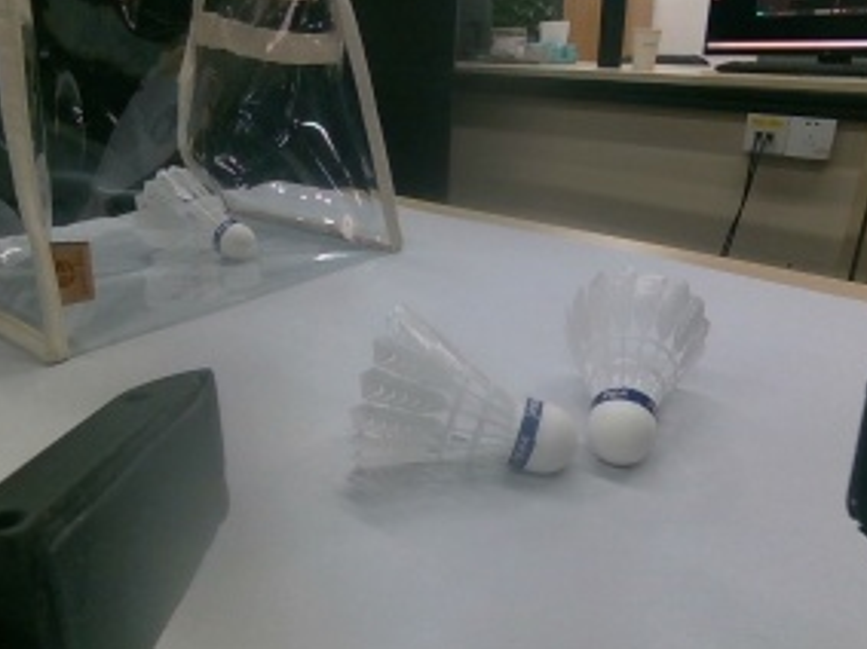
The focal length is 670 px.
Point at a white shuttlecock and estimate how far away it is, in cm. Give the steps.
Pixel: (638, 322)
Opposite edges: (568, 332), (674, 387)
Size in the image = √((674 − 568)² + (387 − 332)²) = 119 px
Physical size ≈ 5.1 cm
Depth = focal length × physical size ÷ size in the image = 670 × 5.1 ÷ 119 = 28.7 cm
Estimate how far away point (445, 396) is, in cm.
24.1
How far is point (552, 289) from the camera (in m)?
0.427
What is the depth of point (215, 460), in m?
0.080
